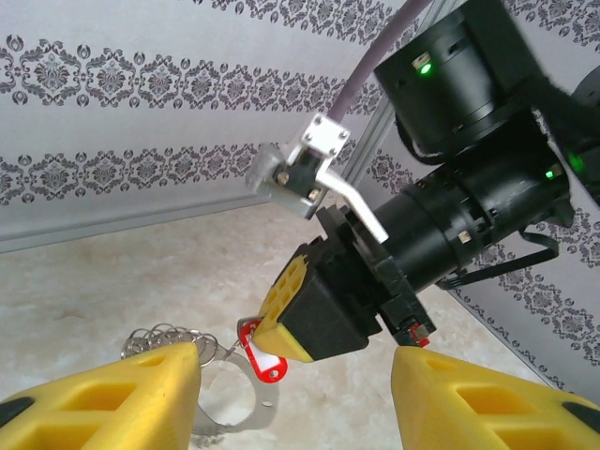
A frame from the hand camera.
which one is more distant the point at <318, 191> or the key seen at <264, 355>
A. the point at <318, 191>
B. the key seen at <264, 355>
B.

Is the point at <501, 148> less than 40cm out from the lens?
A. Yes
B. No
A.

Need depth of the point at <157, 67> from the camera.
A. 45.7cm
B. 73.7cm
A.

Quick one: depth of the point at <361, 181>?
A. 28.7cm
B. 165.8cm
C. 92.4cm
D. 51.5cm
C.

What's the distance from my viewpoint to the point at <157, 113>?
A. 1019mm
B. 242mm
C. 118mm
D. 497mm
D.

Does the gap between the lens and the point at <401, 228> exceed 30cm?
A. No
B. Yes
A.

